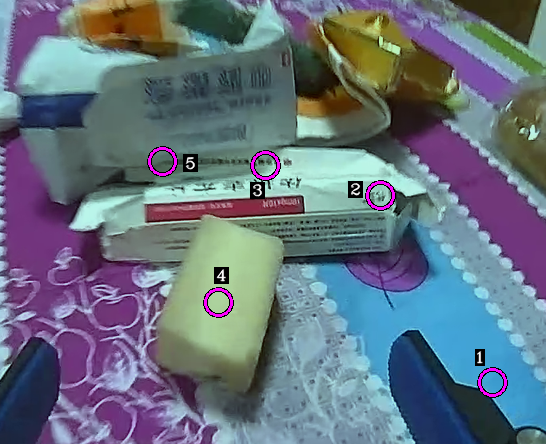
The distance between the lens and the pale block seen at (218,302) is 14.1 centimeters.
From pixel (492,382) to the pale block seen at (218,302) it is 10.2 centimeters.
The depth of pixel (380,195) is 18.4 centimeters.
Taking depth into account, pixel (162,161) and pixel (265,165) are 4.2 centimeters apart.
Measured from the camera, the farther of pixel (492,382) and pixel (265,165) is pixel (265,165).
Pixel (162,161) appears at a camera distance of 19.7 centimeters.
